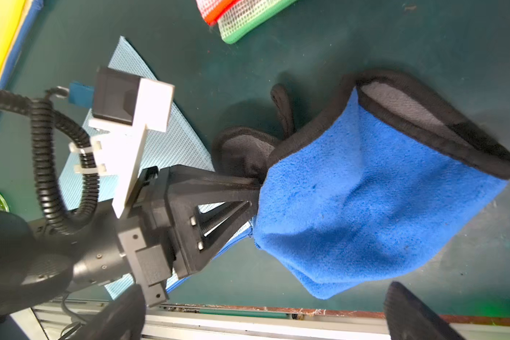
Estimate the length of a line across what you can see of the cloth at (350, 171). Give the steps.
True size: about 15.8 cm
Edges: (267, 252), (434, 91)
Size in the image = sqrt((434 - 267)^2 + (252 - 91)^2) = 232 px
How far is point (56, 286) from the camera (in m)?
0.17
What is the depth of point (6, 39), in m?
0.35
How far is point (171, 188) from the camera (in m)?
0.18
